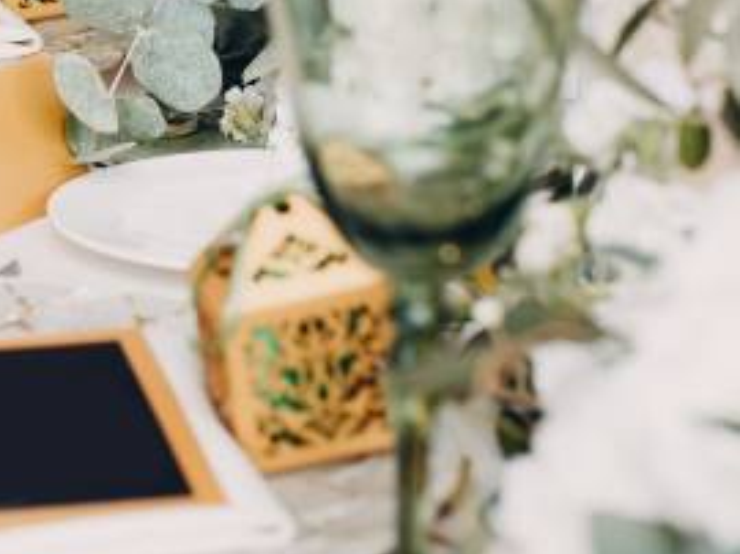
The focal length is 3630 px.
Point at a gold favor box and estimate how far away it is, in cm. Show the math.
Pixel: (294, 338)
Edge pixels: (264, 201), (322, 462)
Span in the image = sqrt((322 - 264)^2 + (462 - 201)^2) = 267 px
Actual span ≈ 7.4 cm
Distance = focal length * actual span / span in the image = 3630 * 7.4 / 267 = 100.6 cm
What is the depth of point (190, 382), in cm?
103.1
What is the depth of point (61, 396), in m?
1.018
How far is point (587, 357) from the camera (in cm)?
92.5
